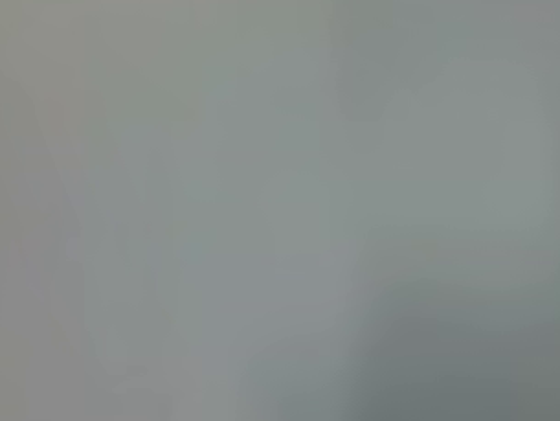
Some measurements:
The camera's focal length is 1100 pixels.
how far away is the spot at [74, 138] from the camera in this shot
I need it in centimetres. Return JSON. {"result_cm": 30.9}
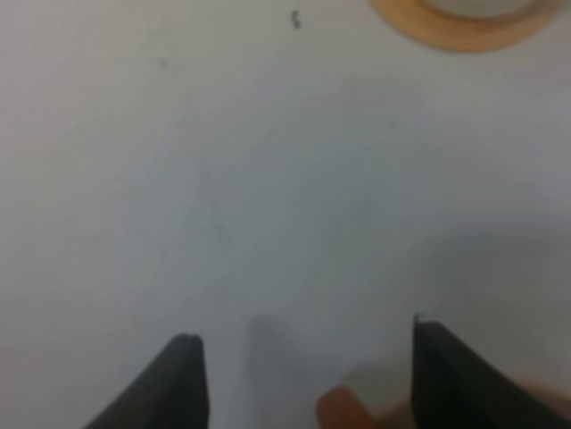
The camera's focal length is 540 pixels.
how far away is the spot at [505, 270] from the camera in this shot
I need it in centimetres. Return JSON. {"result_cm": 16.0}
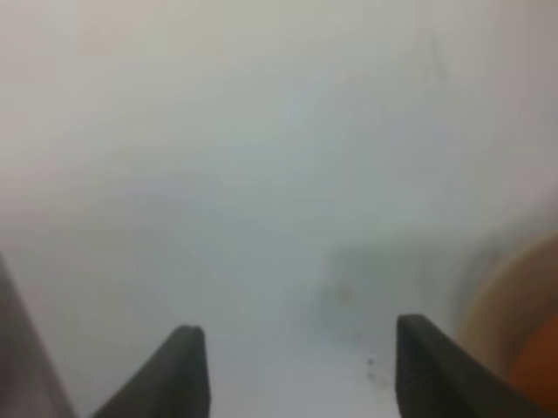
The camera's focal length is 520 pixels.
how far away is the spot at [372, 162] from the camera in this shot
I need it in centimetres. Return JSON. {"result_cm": 17.9}
